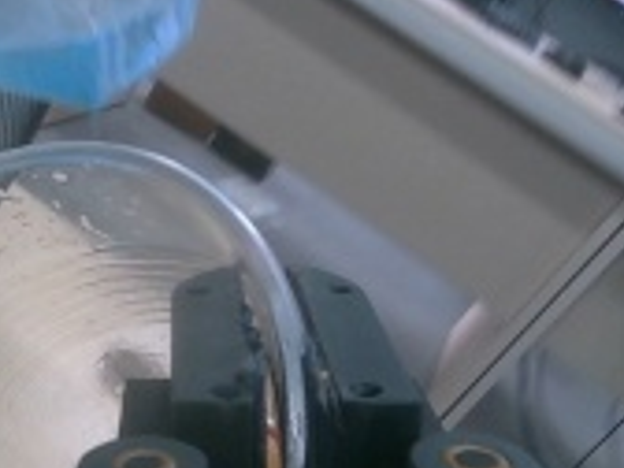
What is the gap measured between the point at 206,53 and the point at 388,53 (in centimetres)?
36.1

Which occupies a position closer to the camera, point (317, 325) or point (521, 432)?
point (317, 325)

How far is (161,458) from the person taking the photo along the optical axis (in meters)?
0.070

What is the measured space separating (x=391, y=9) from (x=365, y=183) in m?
0.326

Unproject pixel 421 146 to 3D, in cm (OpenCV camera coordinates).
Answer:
(19.4, -15.9, 155.5)

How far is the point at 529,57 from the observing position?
5.018 feet

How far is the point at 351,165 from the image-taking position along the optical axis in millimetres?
1607

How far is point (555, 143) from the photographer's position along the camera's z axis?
148.4 centimetres

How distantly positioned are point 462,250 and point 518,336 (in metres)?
0.198

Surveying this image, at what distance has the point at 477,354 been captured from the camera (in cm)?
173.7

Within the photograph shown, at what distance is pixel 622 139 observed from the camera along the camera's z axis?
1.441m

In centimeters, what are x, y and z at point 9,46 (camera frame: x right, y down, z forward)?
(-7.6, -4.7, 19.6)

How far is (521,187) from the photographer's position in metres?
1.525

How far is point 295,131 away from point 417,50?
10.92 inches

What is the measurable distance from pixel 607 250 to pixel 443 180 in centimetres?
30.5

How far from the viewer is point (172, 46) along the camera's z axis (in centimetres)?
25.1

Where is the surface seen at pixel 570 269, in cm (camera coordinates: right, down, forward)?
(45.5, 6.6, 154.3)

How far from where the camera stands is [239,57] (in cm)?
160.0

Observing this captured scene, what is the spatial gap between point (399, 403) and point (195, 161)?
214.7 centimetres
